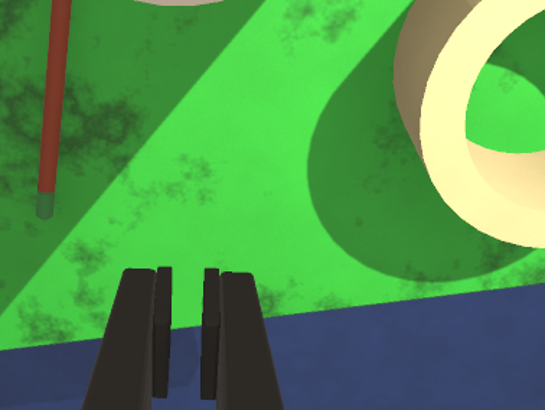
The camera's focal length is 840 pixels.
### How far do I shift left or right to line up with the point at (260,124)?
2.5 cm to the right

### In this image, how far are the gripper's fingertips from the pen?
about 19.4 cm

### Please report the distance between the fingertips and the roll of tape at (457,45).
about 16.3 cm

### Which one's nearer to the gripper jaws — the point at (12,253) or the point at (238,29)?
the point at (238,29)

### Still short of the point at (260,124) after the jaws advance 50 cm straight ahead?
nope

